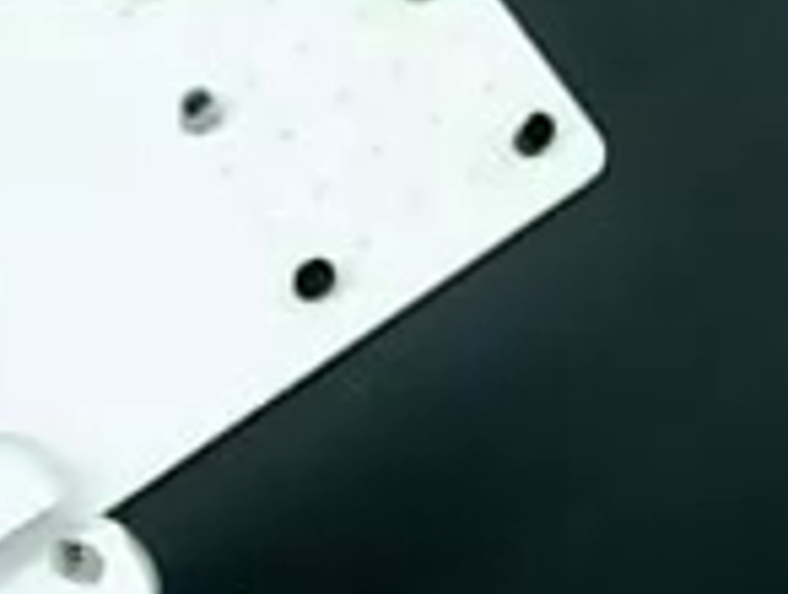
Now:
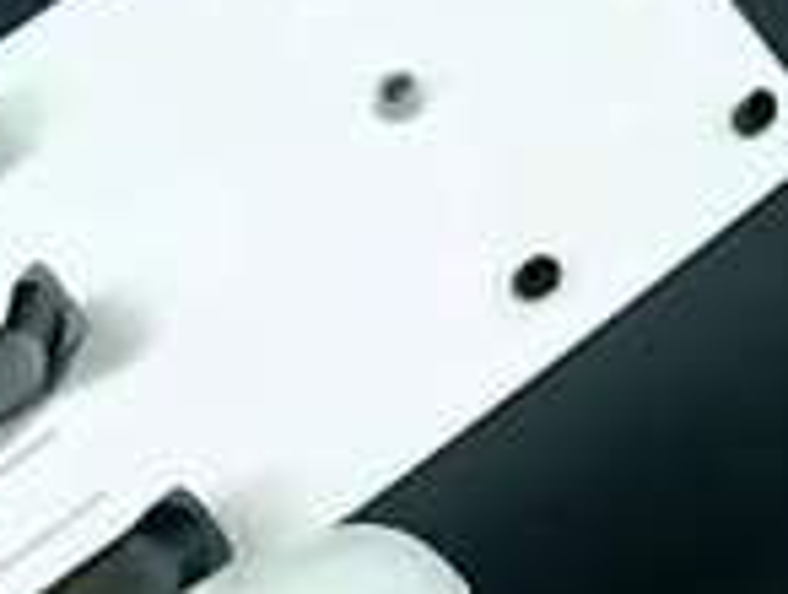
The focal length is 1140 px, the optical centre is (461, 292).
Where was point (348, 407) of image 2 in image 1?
[138, 389]
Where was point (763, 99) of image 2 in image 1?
[542, 123]
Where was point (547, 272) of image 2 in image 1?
[323, 275]
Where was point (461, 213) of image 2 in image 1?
[248, 219]
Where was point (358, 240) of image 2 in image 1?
[156, 240]
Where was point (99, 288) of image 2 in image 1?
out of view
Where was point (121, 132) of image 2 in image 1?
out of view
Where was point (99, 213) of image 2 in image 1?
out of view
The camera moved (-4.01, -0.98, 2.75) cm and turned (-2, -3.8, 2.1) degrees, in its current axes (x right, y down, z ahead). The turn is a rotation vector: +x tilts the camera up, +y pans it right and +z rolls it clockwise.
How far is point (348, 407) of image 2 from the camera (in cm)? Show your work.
Same point in image 1: (138, 389)
Lens distortion: too large to triangulate
Estimated depth ≈ 28.8 cm
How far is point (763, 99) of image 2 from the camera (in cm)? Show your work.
Same point in image 1: (542, 123)
Lens distortion: too large to triangulate
Estimated depth ≈ 30.8 cm
